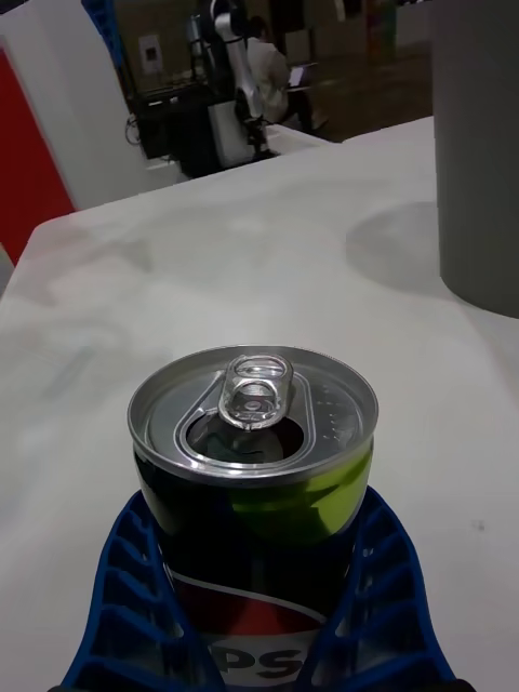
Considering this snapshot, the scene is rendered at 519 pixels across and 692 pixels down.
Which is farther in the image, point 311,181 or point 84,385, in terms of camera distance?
point 311,181

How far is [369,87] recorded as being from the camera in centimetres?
427.4

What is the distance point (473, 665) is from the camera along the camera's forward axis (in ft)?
0.507

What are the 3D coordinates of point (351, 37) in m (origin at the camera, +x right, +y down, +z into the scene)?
(1.037, -3.340, 4.487)

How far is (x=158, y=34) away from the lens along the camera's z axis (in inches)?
164.91

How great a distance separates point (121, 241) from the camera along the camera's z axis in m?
0.596

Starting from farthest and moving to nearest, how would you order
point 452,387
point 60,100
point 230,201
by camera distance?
point 60,100
point 230,201
point 452,387

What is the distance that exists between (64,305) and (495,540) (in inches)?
17.32

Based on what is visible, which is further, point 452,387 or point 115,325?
point 115,325

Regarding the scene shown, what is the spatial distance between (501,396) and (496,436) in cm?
3.3

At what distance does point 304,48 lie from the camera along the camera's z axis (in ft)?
14.626

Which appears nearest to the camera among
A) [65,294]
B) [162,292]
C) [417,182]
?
[162,292]

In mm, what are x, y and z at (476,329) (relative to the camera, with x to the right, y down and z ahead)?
(161, -15, 308)

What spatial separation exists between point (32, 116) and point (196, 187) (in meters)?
1.217

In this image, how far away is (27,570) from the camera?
0.216 m

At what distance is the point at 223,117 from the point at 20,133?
41.36 inches

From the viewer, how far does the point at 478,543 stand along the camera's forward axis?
189 millimetres

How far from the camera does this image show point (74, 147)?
99.38 inches

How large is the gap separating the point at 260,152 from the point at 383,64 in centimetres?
333.1

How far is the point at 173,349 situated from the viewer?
14.01 inches

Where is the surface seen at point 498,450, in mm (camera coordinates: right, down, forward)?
(131, 54, 225)

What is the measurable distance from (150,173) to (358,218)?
2886 millimetres

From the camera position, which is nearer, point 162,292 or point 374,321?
point 374,321
